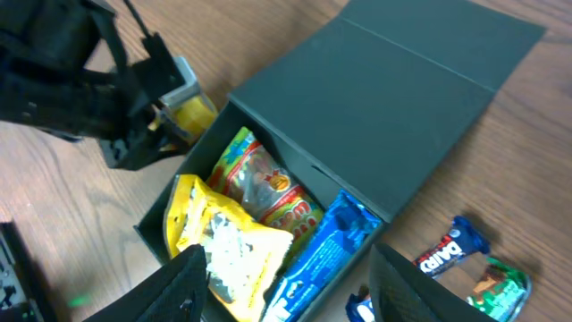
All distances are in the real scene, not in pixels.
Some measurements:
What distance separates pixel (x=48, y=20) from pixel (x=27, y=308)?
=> 17.9in
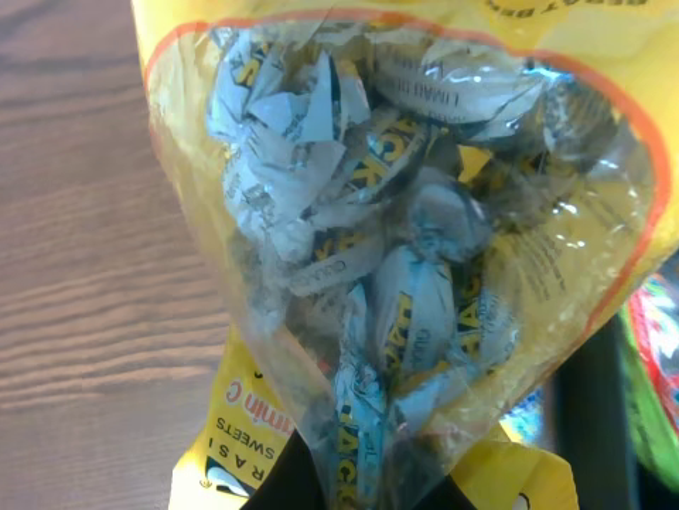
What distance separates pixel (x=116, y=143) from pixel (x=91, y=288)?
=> 4.0in
